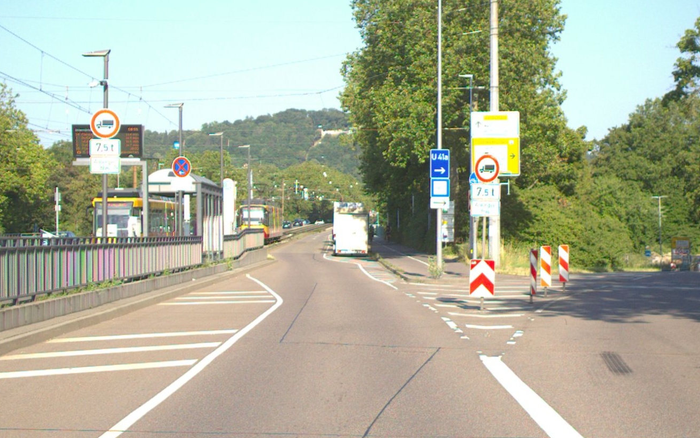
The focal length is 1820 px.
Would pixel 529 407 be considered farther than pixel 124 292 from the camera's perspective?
No

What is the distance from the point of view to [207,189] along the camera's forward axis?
51.2 m

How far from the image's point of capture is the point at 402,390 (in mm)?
18372

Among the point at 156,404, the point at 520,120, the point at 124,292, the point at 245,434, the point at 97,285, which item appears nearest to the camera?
the point at 245,434

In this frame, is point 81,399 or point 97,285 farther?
point 97,285

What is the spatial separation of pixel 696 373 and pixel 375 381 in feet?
14.0

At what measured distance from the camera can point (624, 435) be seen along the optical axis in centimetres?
1453

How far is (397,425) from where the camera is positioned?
49.2 feet

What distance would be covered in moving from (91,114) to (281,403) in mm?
20451

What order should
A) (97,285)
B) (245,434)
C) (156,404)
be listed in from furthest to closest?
(97,285), (156,404), (245,434)

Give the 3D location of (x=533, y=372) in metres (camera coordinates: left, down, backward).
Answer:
(-2.13, 1.77, -21.15)

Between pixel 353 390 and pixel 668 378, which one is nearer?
pixel 353 390

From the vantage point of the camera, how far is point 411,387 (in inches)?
746

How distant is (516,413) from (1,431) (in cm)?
466

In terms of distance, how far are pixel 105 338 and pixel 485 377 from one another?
25.0 feet

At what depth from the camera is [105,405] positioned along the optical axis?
16.4 metres

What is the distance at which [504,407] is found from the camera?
16.7m

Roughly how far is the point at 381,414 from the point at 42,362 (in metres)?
6.79

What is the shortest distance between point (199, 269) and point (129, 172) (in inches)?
562

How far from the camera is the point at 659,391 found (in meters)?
18.9

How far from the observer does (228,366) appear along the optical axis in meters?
21.2

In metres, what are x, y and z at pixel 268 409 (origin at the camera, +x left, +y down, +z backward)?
(0.72, 1.67, -16.10)

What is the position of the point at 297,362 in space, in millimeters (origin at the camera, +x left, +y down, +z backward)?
(639, 1737, -22197)
